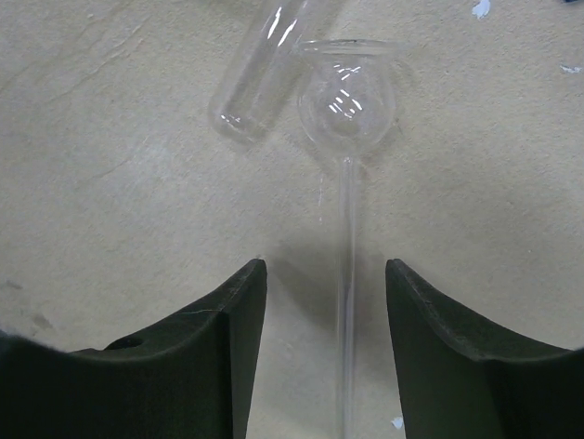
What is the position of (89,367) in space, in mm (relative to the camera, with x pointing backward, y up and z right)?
(-45, -16, -22)

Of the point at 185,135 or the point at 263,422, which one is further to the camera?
the point at 263,422

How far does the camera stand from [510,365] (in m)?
0.045

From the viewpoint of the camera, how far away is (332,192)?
152mm

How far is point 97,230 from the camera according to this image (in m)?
0.173

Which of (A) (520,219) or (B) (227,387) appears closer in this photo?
(B) (227,387)

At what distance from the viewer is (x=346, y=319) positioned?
16.3 cm

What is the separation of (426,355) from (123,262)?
0.135m

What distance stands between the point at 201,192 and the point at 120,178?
34 millimetres

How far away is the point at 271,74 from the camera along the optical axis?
5.76 inches

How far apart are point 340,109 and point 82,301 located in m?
0.137

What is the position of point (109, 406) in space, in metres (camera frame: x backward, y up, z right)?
(-0.051, -0.023, -0.022)

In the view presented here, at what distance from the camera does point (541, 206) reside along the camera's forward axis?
13.9 cm

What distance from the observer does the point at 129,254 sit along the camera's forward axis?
0.568 ft

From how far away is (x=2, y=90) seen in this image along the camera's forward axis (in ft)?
0.545

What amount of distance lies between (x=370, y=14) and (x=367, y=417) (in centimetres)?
16.0

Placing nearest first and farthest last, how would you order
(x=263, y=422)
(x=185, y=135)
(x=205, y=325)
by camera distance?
(x=205, y=325), (x=185, y=135), (x=263, y=422)

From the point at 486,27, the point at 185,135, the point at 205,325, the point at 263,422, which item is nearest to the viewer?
the point at 205,325

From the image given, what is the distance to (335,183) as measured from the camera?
15.1 centimetres

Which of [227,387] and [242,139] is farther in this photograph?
[242,139]

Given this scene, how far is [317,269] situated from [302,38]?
8.5cm

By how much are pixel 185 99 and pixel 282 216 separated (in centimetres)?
5.6

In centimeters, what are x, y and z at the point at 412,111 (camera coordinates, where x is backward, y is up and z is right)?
(-14.0, 3.8, 4.3)
